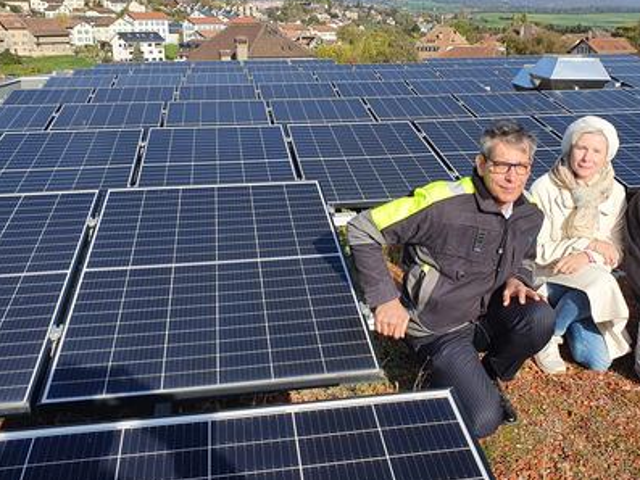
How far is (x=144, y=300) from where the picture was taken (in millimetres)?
5345

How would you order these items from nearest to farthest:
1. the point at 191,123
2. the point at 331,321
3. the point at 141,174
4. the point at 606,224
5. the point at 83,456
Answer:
the point at 83,456 < the point at 331,321 < the point at 606,224 < the point at 141,174 < the point at 191,123

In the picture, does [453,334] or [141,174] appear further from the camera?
[141,174]

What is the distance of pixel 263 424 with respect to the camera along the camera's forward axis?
3.74 metres

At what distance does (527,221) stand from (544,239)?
825 mm

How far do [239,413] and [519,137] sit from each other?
9.45 ft

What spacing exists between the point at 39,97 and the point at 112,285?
666 inches

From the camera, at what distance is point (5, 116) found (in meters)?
16.2

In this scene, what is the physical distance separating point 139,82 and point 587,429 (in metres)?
23.1

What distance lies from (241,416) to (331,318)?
1424mm

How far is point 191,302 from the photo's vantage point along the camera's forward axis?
17.5 feet

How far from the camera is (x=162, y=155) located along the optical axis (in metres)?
11.0

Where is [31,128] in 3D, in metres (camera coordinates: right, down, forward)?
(-6.69, -2.63, 15.36)

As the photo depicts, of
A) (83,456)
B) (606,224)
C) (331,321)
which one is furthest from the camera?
(606,224)

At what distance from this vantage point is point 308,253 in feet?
19.6

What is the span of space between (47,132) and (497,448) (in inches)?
419

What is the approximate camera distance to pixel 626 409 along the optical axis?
5.47 m

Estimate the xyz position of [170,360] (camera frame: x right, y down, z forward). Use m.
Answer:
(-1.06, 0.86, 4.65)

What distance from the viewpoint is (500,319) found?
211 inches

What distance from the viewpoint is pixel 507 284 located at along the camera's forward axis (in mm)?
5359

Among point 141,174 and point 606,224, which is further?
point 141,174

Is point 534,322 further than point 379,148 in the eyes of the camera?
No

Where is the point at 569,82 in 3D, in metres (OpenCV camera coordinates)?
(7.29, -4.60, 17.67)
